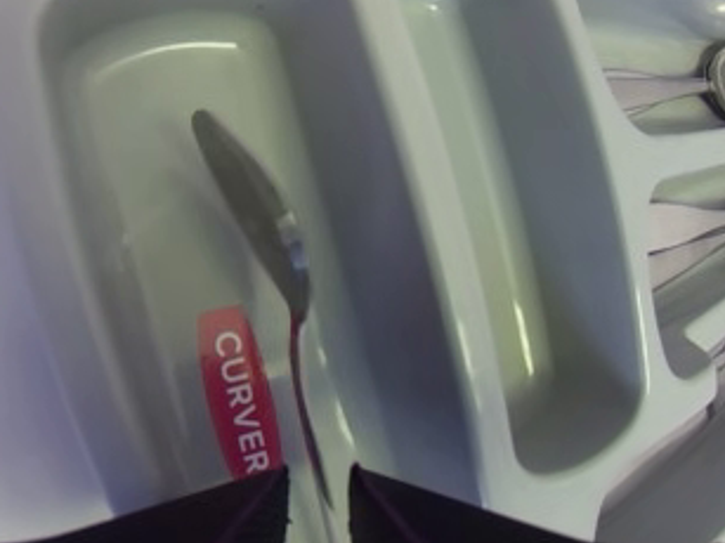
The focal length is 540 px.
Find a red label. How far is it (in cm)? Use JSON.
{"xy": [239, 400], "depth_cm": 11.8}
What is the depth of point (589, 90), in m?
0.10
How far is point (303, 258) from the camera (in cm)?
11.4
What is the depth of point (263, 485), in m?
0.09
